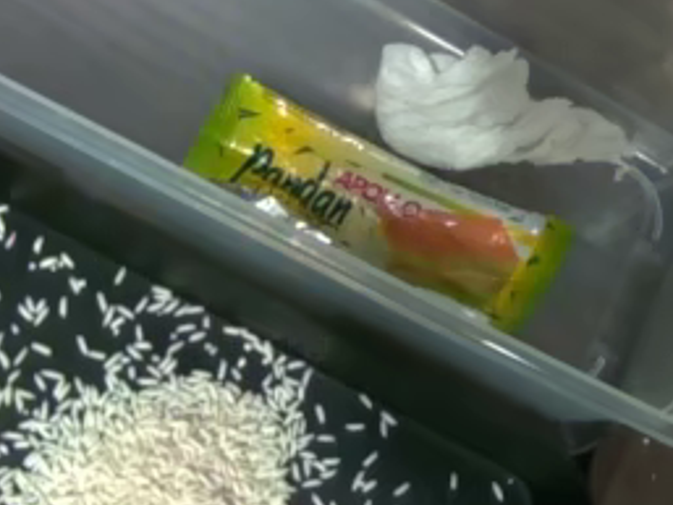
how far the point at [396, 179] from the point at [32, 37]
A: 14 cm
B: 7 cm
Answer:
A
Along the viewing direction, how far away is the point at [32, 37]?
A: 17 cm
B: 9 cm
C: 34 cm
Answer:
C
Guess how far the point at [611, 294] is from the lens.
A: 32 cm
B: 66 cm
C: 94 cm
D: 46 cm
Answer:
A
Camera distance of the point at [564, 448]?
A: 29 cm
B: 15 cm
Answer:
A
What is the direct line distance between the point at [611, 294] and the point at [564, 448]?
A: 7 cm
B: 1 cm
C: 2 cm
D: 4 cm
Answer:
A
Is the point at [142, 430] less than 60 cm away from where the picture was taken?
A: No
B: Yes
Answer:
B
